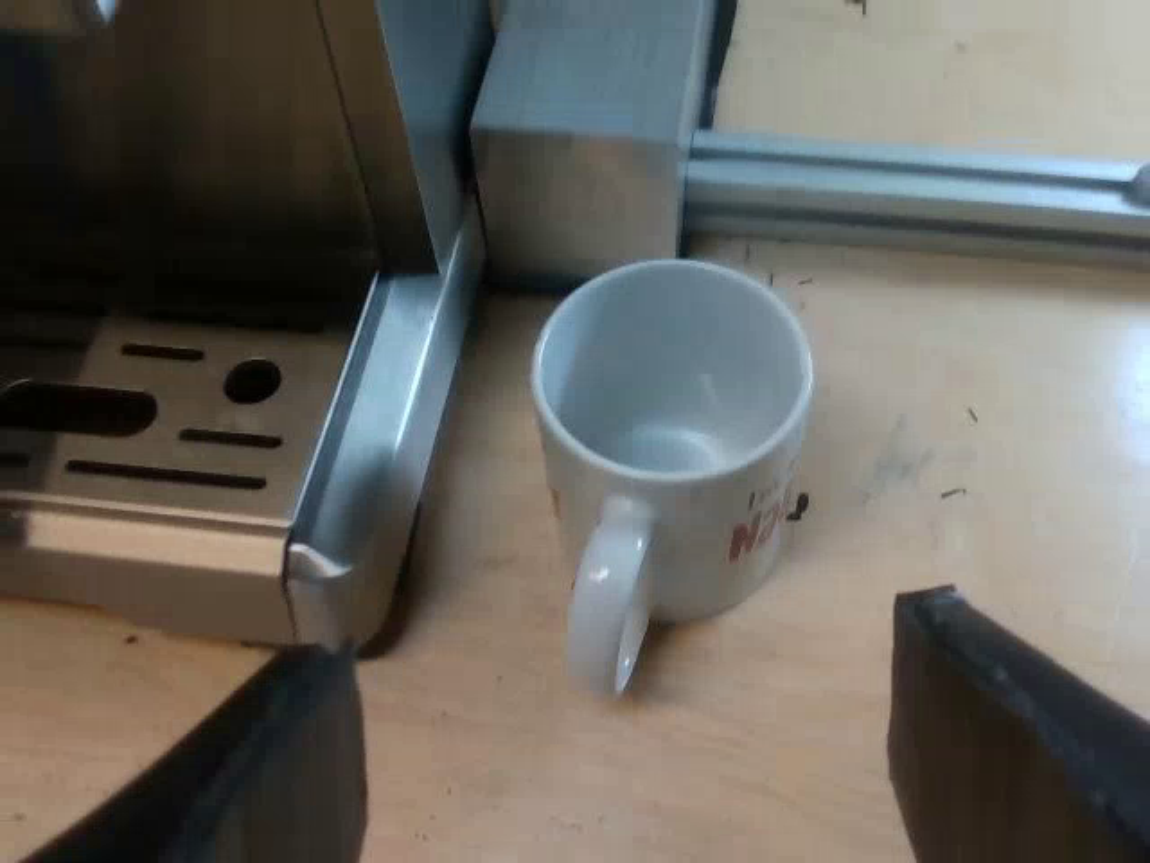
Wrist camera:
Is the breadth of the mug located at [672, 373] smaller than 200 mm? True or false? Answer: true
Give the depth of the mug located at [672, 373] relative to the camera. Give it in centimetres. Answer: 37.5 cm
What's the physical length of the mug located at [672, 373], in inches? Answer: 4.7 in
